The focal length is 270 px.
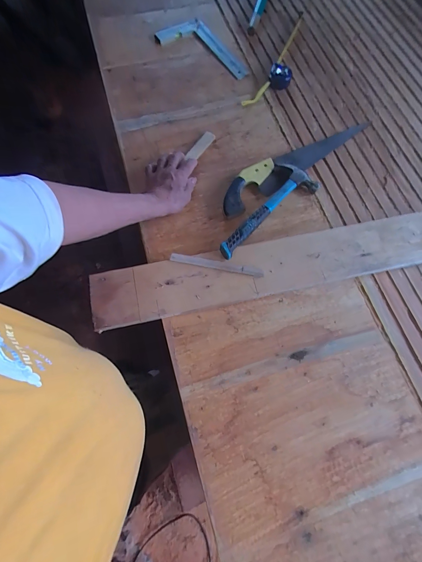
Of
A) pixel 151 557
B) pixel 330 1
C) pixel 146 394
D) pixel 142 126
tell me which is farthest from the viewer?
pixel 151 557

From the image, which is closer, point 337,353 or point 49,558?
point 49,558

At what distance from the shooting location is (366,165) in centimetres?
64.3

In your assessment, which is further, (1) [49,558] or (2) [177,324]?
(2) [177,324]

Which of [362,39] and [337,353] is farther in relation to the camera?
[362,39]

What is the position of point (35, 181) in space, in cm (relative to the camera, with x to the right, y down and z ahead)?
(-22.0, -12.5, 34.4)

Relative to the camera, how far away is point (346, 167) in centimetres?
63.7

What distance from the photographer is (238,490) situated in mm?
416

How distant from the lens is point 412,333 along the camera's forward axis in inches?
20.26

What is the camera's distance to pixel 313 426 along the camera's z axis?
450 mm

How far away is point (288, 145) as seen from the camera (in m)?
0.655

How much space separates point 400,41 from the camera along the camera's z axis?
0.825m

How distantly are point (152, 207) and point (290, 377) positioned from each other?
394mm

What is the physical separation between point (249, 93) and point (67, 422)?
79.3 cm

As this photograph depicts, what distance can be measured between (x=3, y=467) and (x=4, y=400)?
0.144 feet

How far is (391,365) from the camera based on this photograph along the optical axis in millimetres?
485

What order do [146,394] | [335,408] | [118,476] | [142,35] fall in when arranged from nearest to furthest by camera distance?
[118,476] < [335,408] < [146,394] < [142,35]

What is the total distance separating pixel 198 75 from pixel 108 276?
60.1 centimetres

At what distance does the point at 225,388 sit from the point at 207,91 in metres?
0.721

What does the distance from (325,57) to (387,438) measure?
0.937 meters

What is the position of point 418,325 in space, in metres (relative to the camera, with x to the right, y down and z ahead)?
(0.396, 0.084, 0.521)

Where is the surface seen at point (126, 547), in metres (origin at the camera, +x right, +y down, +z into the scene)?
(-0.307, 0.966, 0.990)

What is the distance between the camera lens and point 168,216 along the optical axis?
0.573 metres
